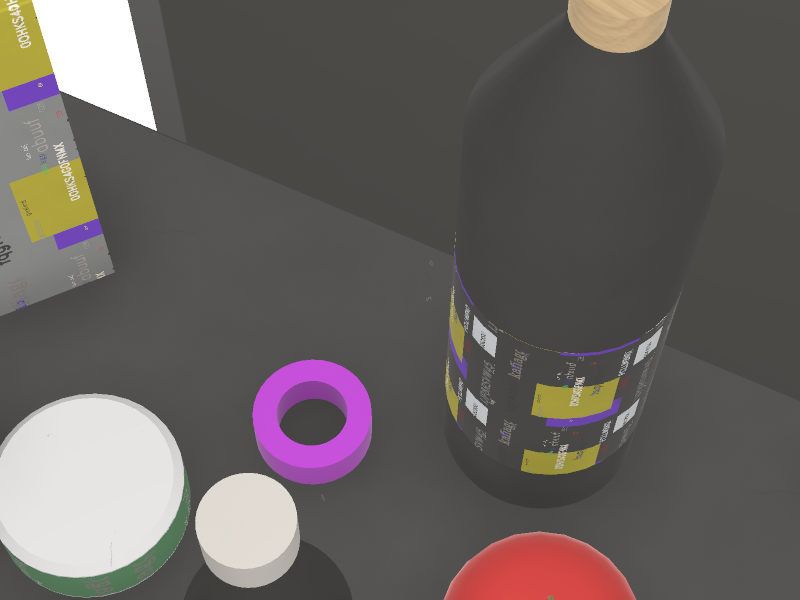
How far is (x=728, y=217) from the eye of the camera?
1018 millimetres

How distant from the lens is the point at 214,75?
116.3cm

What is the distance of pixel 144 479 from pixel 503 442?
155 millimetres

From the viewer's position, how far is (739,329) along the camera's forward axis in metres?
1.12

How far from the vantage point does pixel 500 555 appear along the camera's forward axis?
637 mm

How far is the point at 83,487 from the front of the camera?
0.68 m

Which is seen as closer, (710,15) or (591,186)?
(591,186)

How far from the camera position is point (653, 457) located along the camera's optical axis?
730mm

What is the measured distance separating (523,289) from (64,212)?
0.837ft

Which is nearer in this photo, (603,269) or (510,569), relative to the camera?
(603,269)

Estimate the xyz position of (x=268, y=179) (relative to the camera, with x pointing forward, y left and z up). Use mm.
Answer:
(801, 66, 60)

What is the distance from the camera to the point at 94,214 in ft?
2.38

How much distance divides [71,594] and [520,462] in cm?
20.2

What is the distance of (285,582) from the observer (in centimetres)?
48.8

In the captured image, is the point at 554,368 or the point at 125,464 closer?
the point at 554,368

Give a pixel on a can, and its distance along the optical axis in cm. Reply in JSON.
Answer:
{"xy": [92, 495], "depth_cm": 68.2}

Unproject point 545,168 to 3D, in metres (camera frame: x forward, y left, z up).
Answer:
(0.504, -0.046, 0.042)

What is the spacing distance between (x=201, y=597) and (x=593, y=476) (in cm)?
23.0
